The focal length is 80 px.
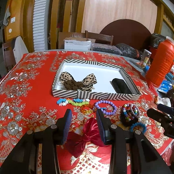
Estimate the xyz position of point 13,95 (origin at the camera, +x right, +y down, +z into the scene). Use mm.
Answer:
(-288, 31, 226)

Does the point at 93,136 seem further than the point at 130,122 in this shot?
No

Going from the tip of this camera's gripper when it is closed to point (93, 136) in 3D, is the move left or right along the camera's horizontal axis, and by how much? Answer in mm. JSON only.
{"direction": "right", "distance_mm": 21}

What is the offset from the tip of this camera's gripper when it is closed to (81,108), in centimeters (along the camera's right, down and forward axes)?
(-1.1, 2.5, 11.4)

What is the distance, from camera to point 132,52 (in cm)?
86.1

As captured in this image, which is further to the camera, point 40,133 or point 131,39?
point 131,39

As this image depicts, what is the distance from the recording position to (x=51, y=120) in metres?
0.198

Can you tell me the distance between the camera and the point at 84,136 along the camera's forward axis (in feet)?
0.536

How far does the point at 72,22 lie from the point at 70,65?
3.150ft

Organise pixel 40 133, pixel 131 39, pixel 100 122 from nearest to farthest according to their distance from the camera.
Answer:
pixel 40 133 < pixel 100 122 < pixel 131 39

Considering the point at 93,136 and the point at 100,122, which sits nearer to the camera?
the point at 100,122

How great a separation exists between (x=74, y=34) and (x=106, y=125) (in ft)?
3.711

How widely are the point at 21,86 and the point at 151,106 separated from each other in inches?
22.73

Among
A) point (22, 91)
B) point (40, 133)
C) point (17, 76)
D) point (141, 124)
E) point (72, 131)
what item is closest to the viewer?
point (40, 133)

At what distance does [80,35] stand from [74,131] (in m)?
1.094

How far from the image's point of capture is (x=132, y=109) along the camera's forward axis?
0.865 feet

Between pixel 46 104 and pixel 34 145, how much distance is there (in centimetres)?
20.2

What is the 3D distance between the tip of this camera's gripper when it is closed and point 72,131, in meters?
0.099

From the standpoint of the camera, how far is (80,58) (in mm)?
527

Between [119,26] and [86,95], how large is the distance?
50.98 inches

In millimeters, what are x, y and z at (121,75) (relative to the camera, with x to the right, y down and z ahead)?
(195, -65, 431)

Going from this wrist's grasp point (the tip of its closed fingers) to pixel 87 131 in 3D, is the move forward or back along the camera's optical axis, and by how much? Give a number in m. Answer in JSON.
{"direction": "forward", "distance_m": 0.043}

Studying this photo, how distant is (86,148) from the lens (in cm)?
15.7

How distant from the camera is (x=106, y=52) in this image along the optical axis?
2.538 feet

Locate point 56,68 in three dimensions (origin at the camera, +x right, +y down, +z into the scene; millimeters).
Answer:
(-160, -95, 397)

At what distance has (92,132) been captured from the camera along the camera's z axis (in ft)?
0.564

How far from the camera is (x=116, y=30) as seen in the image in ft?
3.284
